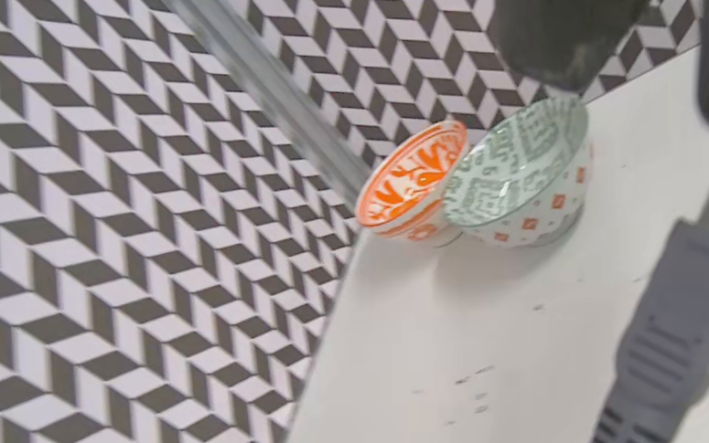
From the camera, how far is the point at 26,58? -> roughly 49.4 cm
